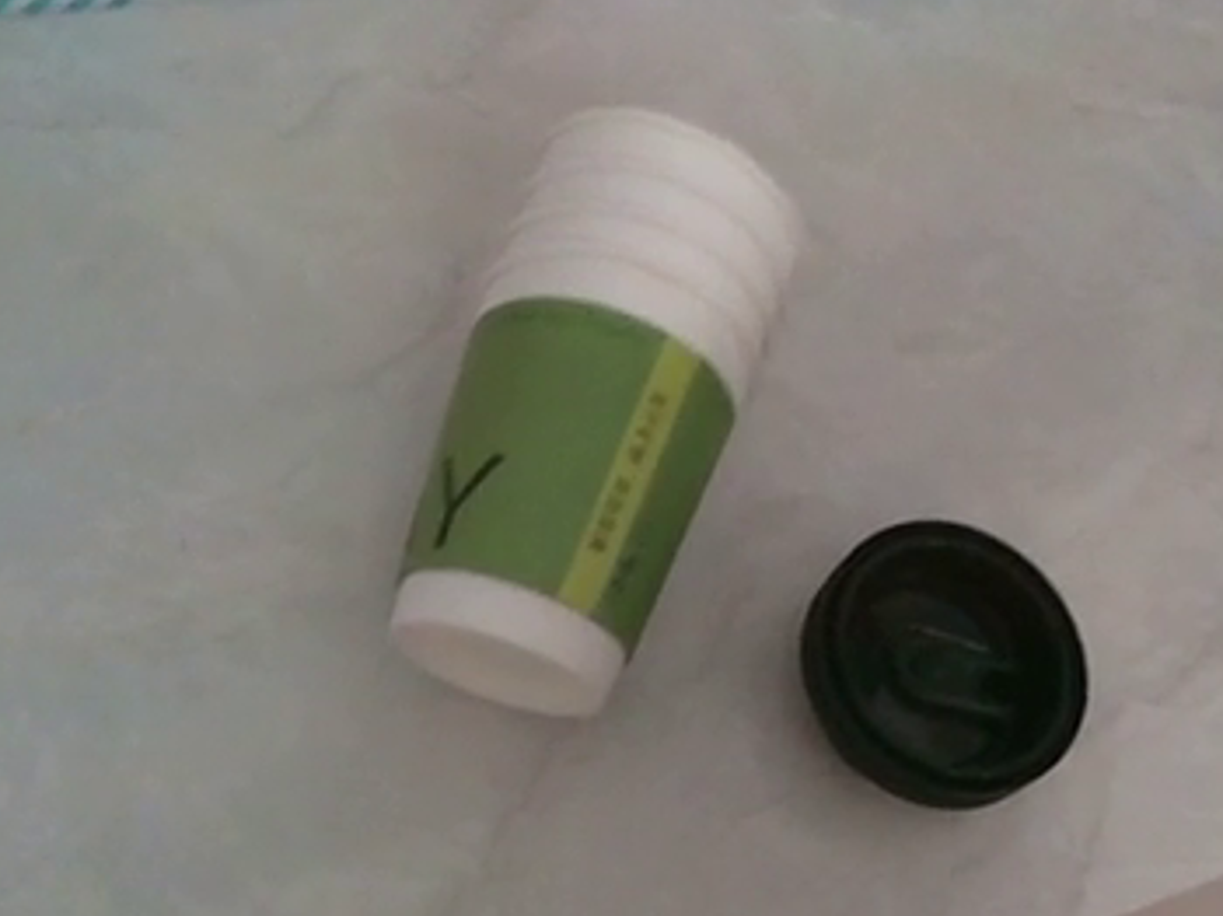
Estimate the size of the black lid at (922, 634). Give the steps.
True span: about 8.7 cm
Edge pixels: (864, 547), (1023, 785)
Apparent span = sqrt((1023 - 864)^2 + (785 - 547)^2) = 286 px
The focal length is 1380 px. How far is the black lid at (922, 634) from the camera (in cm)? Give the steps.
Depth = focal length * true span / apparent span = 1380 * 8.7 / 286 = 42.0 cm
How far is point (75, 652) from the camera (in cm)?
36.3
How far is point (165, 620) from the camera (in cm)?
37.5
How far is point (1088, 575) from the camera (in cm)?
49.5
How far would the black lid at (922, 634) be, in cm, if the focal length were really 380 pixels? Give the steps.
Depth = focal length * true span / apparent span = 380 * 8.7 / 286 = 11.6 cm
